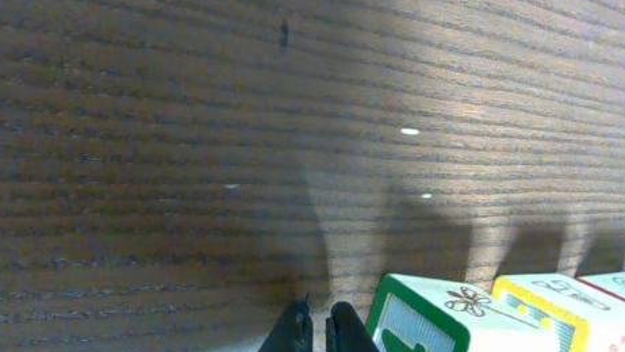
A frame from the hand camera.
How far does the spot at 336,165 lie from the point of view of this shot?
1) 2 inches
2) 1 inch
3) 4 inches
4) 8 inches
3) 4 inches
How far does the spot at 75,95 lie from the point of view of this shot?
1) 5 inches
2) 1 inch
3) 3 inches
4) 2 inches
3) 3 inches
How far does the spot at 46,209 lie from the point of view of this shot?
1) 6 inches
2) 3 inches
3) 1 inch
2) 3 inches
